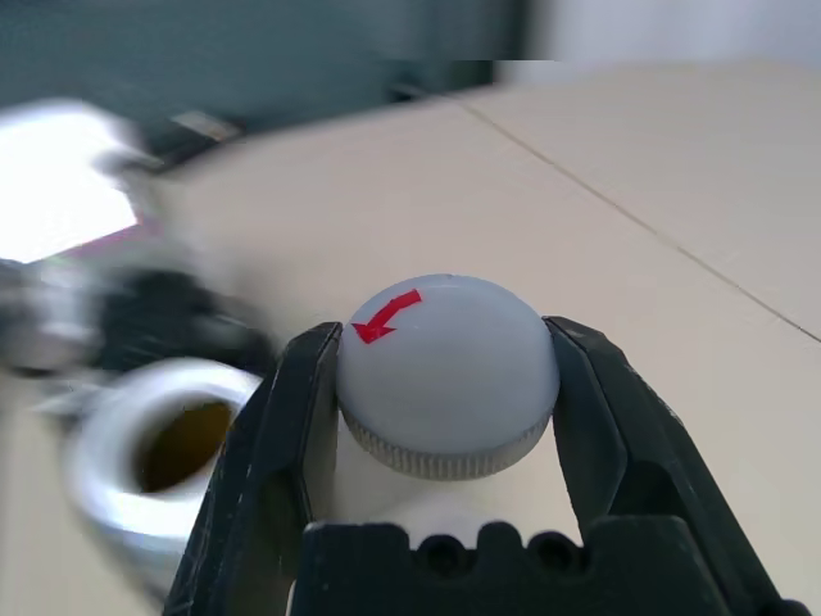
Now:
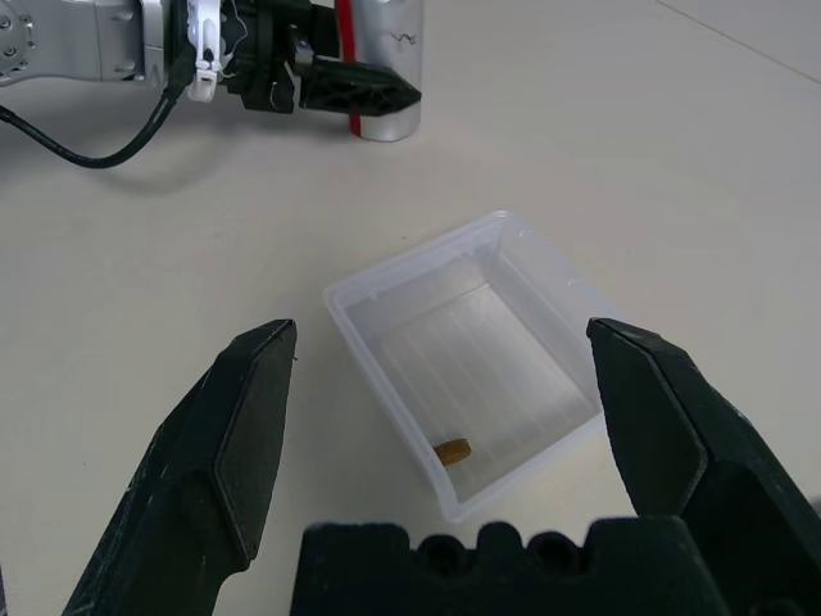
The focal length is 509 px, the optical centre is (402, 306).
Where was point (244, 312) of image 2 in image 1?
hidden
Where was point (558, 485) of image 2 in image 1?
out of view
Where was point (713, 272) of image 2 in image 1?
hidden
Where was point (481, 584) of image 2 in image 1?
on the gripper
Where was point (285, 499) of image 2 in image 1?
out of view
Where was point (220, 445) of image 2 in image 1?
on the gripper
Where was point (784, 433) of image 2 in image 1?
out of view
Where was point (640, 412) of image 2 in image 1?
on the gripper
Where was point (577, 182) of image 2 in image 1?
hidden
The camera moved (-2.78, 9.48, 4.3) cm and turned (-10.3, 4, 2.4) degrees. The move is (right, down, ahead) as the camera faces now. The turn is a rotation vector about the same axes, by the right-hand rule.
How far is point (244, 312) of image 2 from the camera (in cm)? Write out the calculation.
Same point in image 1: hidden, so can't triangulate
Depth ≈ 27.8 cm
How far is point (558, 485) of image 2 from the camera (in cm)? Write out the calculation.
Same point in image 1: out of view, so can't triangulate
Depth ≈ 22.1 cm
